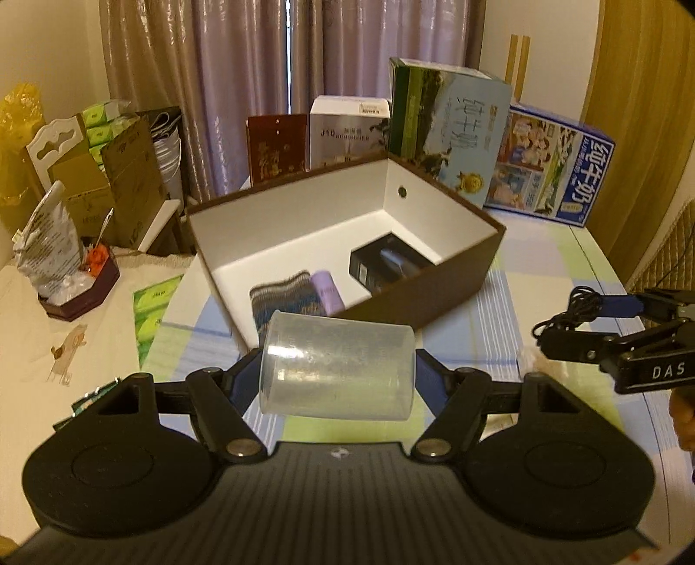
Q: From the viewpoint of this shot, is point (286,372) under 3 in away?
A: no
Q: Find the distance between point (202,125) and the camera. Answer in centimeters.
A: 133.9 cm
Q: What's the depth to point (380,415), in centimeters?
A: 12.8 cm
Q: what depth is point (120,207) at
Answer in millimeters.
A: 882 mm
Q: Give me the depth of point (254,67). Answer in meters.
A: 1.188 m
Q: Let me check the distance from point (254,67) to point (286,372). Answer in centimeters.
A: 147.5 cm
